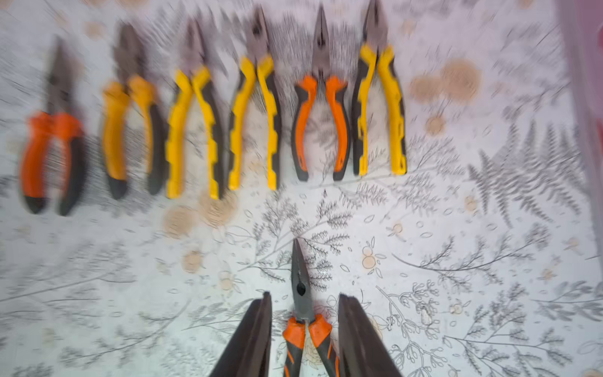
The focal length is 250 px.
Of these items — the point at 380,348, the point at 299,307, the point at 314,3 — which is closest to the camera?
the point at 380,348

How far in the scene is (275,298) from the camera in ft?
0.833

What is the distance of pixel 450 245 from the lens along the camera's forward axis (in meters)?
0.263

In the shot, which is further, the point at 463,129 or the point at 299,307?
the point at 463,129

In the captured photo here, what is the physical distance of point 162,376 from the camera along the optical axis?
9.72 inches

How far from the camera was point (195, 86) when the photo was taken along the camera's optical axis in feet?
0.806

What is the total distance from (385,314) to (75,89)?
1.233 feet

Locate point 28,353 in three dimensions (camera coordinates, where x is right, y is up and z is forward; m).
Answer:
(-0.250, -0.140, 0.242)

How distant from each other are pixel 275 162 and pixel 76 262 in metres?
0.209

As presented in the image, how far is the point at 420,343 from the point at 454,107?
0.228 meters

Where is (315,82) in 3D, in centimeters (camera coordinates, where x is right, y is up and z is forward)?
(1.4, 10.0, 24.9)

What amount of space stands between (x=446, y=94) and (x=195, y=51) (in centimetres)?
26.8

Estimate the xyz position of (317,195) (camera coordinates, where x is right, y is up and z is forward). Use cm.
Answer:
(1.7, -0.6, 25.9)

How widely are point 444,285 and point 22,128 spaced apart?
446 mm

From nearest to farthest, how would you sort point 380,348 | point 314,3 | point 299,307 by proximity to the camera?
point 380,348 < point 299,307 < point 314,3

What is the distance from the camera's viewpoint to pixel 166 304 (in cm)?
24.9

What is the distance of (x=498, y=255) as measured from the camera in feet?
0.869

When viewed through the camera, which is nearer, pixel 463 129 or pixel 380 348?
pixel 380 348

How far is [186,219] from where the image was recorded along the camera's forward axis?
25.2 cm

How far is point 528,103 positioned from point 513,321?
0.215 m

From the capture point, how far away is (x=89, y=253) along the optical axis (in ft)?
0.811

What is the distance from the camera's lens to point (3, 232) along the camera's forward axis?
24.4cm
